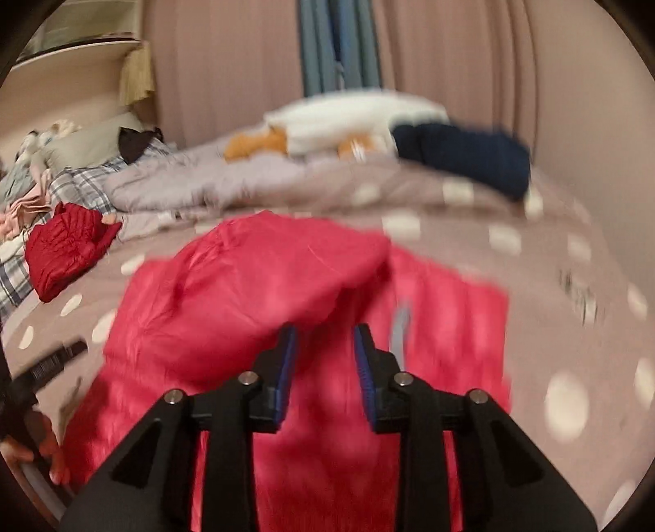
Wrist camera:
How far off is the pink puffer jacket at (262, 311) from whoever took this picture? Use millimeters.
146 mm or so.

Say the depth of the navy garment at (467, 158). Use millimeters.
373 mm from the camera.

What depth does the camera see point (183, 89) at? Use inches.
About 37.9 in.

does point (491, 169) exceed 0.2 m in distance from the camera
yes

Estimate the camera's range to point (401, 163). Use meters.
0.430 m or so.

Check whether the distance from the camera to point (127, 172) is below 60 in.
yes

